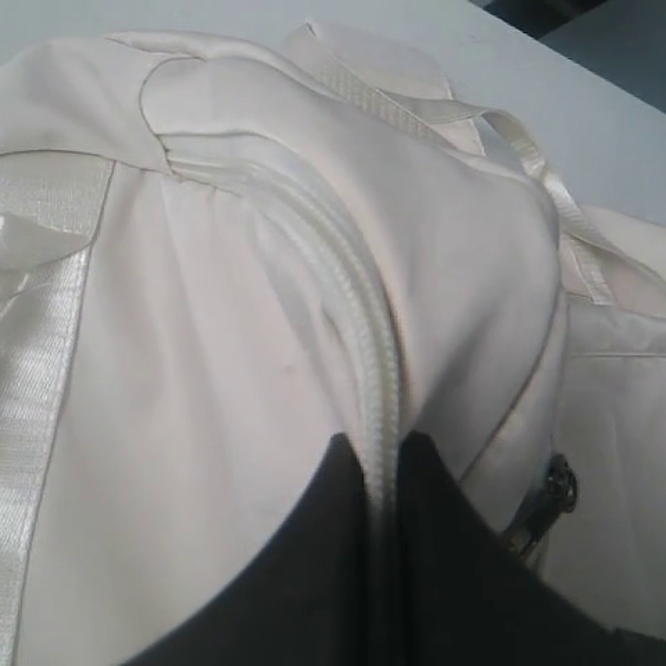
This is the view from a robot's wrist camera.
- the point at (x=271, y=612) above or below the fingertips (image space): below
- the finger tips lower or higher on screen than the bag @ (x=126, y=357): lower
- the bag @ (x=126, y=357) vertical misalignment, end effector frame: down by 35 millimeters
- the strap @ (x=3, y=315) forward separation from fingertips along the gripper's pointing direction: 124 millimeters
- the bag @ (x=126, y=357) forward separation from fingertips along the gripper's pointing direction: 128 millimeters
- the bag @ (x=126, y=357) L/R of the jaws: left
